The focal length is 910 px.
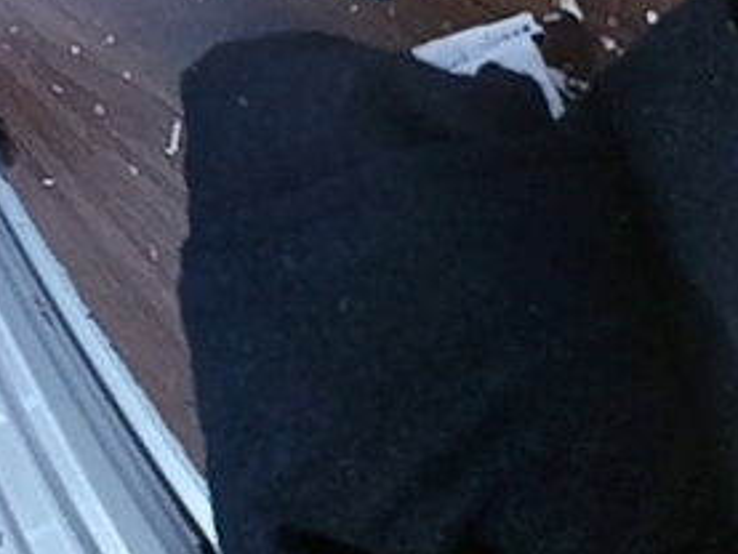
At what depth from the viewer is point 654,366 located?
3.14 inches

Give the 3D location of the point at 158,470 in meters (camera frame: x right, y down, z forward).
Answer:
(-0.050, 0.047, 0.211)

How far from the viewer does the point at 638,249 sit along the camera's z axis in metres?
0.084

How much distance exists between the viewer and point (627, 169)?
0.088 meters

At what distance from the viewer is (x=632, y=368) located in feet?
0.258

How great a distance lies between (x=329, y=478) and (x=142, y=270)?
0.445 ft

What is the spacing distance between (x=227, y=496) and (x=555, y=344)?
36mm

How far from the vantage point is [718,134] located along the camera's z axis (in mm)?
81

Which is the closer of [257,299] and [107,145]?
[257,299]

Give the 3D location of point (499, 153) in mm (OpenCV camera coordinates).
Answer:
(12, -11, 82)

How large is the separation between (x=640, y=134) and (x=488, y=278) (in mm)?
24

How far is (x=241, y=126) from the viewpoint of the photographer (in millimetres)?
98

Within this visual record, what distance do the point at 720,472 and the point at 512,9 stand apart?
84mm

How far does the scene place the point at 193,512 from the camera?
0.668 feet

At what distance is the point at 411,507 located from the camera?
77 mm

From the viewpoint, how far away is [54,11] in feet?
0.843

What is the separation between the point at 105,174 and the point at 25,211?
0.174 ft

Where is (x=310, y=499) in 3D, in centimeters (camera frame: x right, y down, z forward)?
(-0.5, 2.0, 8.1)

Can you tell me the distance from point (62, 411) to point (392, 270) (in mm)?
180

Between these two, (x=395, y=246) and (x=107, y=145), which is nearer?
(x=395, y=246)
